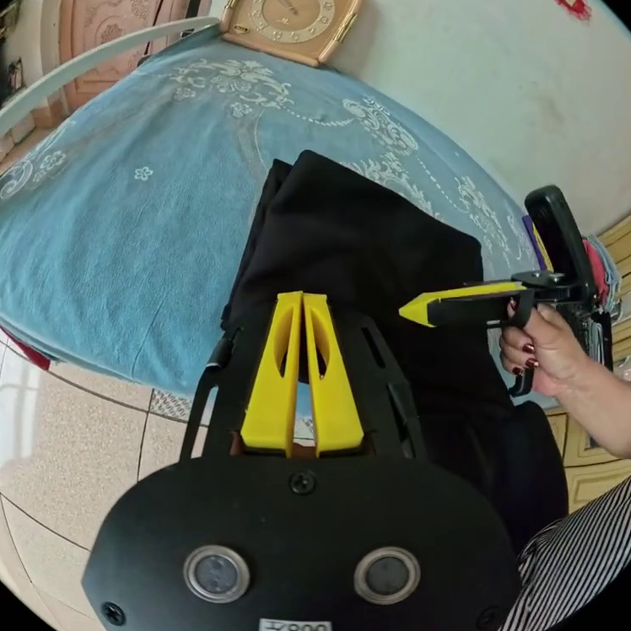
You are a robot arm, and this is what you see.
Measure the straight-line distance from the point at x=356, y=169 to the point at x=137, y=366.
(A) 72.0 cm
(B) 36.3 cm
(B)
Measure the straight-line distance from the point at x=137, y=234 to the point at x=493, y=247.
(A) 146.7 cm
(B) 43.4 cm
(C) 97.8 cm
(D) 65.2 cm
(D)
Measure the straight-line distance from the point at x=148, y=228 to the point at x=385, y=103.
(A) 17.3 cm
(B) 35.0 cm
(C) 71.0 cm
(C)
